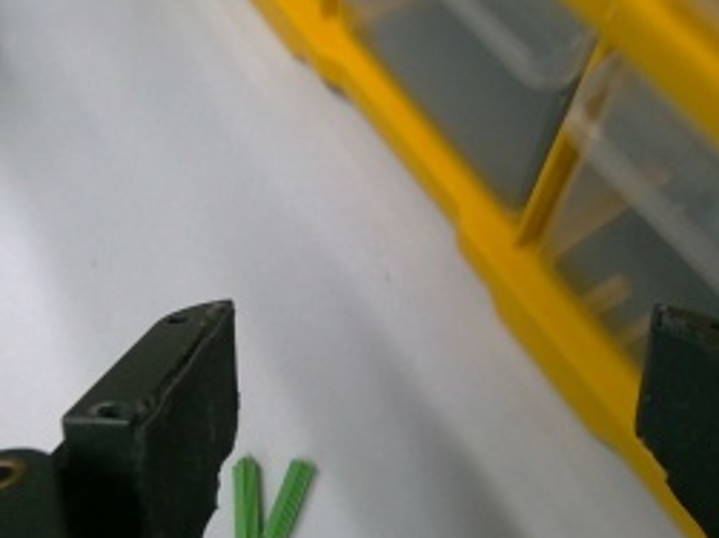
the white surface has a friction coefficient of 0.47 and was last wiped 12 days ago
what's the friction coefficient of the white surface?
the white surface has a friction coefficient of 0.47.
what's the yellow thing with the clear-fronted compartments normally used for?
storing small parts
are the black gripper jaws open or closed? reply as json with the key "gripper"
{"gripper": "open"}
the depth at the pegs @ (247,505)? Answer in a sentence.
Looking through the camera, the pegs @ (247,505) is about 18.5 centimeters away.
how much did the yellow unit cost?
can't tell from the photo
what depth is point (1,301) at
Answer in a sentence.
Point (1,301) lies at roughly 22.3 centimeters from the camera.
